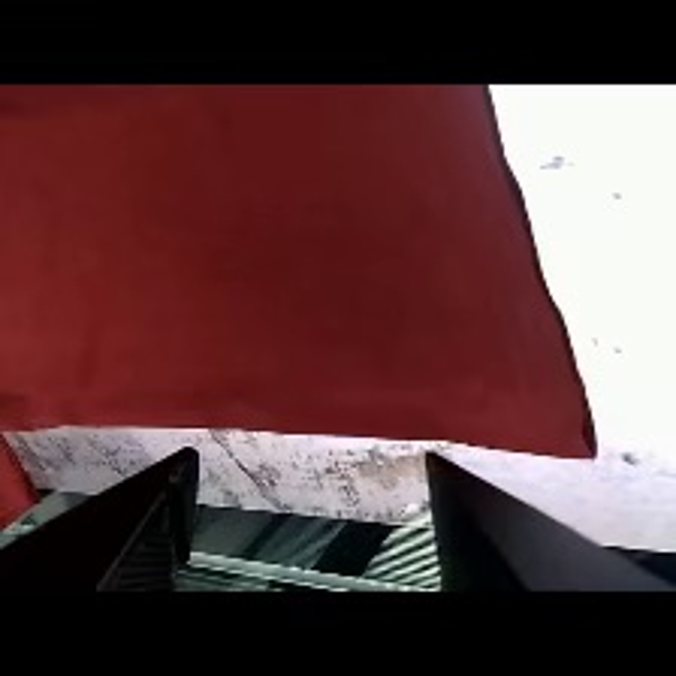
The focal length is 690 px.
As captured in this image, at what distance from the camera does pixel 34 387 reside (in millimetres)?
433

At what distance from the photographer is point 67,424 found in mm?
437

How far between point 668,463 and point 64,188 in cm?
28.1

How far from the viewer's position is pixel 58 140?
12.27 inches

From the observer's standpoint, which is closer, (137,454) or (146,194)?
(146,194)

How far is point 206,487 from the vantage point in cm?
39.9

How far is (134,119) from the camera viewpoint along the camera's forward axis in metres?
0.284

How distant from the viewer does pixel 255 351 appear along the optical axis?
0.318 metres

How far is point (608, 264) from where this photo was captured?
22.2cm

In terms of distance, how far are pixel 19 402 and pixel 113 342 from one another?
12.3 cm

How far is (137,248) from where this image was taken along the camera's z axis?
32.3 centimetres

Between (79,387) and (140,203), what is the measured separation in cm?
14.3

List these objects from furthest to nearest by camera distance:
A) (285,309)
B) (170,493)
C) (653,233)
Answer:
(285,309) → (653,233) → (170,493)

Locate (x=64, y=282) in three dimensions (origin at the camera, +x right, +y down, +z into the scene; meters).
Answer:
(-0.120, -0.049, 0.363)

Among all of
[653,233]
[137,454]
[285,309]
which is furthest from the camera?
[137,454]

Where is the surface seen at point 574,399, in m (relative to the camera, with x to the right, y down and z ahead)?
(0.102, 0.009, 0.251)

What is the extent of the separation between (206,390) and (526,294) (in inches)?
6.71

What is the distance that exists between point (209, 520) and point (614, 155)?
0.298 metres

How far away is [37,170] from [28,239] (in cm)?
4.4

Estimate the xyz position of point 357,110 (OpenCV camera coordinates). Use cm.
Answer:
(2.2, -9.0, 23.4)

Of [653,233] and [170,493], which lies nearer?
[170,493]

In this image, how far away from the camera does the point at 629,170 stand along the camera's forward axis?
20.5 cm

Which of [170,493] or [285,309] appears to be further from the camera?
[285,309]
